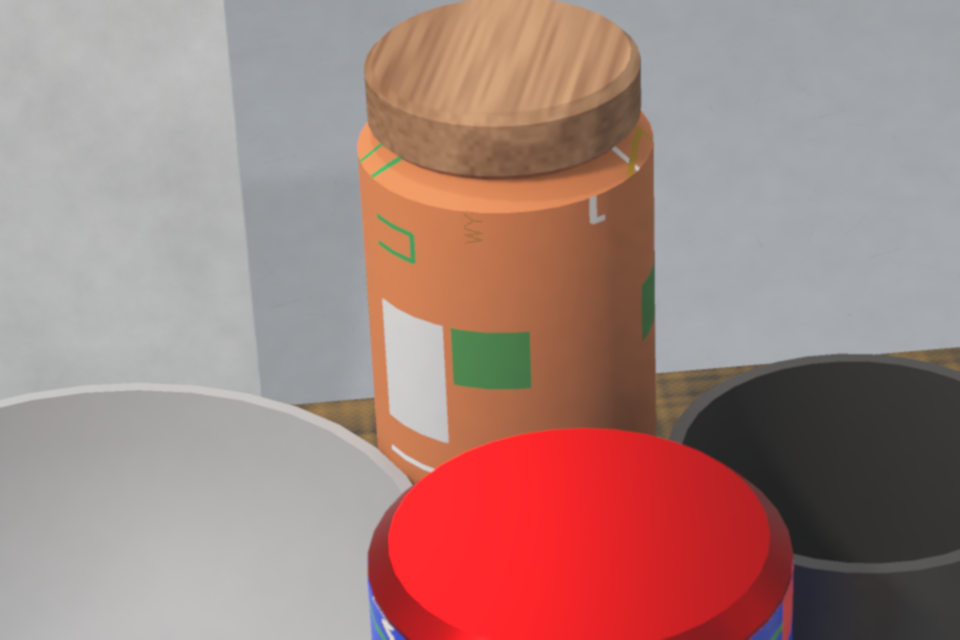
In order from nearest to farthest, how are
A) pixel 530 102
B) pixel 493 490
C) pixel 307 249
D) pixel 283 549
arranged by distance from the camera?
pixel 493 490 → pixel 530 102 → pixel 283 549 → pixel 307 249

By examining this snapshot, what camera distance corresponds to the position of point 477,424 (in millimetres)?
612

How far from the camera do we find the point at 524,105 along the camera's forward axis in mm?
580

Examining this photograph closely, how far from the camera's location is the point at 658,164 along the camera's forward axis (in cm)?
276.9

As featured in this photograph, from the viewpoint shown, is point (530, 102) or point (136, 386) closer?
point (530, 102)

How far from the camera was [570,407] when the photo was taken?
61.2 cm

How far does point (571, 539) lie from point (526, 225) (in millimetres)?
95

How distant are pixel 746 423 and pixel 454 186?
0.081 m

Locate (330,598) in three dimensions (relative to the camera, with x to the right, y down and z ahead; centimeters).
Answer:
(-3.3, 6.1, 64.7)

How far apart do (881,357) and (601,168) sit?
7.4 centimetres

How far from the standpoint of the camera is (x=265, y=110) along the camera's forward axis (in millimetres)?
2894

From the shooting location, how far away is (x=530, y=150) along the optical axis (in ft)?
1.905

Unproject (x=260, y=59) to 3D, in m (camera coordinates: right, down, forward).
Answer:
(-0.222, -0.263, 2.989)

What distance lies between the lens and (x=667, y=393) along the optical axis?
2.473 feet

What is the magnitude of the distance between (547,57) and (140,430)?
0.450ft

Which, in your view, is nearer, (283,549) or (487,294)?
(487,294)

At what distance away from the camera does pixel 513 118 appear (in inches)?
22.75

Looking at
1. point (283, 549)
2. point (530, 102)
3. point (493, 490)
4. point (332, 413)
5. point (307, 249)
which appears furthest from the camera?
point (307, 249)

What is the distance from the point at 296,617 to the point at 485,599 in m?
0.161

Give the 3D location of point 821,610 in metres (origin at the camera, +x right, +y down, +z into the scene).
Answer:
(0.064, 0.055, 0.557)

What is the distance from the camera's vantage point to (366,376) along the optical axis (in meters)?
2.475
